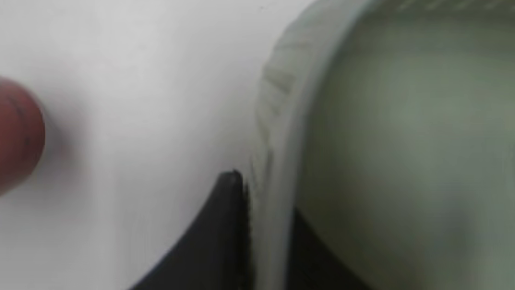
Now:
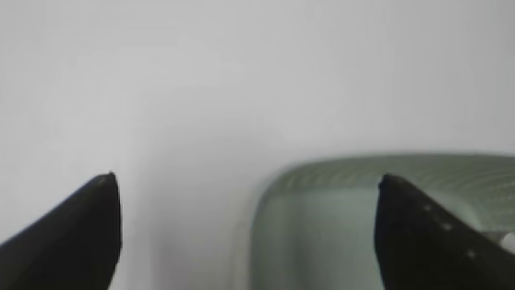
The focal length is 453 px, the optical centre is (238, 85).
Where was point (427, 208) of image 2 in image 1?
on the gripper
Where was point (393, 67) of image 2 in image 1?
out of view
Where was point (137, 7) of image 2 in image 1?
out of view
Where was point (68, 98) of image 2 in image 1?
out of view
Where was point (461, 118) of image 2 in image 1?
out of view
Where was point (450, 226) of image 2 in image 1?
on the gripper
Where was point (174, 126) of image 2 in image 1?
out of view
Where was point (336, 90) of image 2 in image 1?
out of view
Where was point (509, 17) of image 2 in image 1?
out of view
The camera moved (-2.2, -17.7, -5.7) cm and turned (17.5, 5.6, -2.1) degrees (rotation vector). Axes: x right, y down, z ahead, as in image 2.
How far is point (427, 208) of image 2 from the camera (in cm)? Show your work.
Match in image 1: it moves with the camera, so can't triangulate
Estimated depth ≈ 9.8 cm
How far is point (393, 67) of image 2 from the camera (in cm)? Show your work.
Match in image 1: out of view, so can't triangulate
Estimated depth ≈ 36.6 cm
